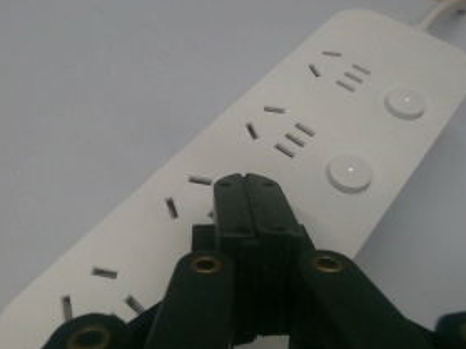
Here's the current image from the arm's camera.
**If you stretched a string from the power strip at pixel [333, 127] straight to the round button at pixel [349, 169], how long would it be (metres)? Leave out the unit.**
0.020

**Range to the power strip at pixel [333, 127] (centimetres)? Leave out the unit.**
13.5

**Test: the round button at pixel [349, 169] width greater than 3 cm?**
no

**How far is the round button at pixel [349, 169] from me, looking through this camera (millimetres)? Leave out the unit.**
123

